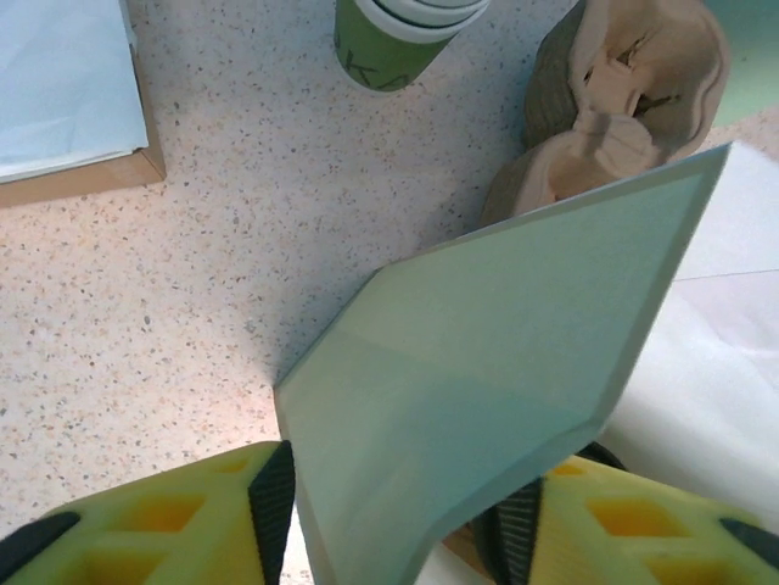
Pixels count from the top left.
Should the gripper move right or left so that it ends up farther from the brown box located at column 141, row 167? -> Right
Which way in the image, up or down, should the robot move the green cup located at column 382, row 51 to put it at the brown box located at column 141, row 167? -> Down
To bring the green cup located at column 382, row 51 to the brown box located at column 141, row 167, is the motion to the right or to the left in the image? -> Left
